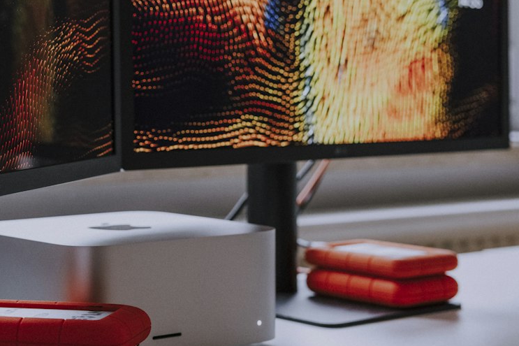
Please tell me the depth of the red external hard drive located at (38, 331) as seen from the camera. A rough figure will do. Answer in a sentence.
From the viewpoint of this photo, the red external hard drive located at (38, 331) is 95 centimetres away.
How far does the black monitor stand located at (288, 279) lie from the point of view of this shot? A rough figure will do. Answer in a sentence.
The distance between the lens and the black monitor stand located at (288, 279) is 129 centimetres.
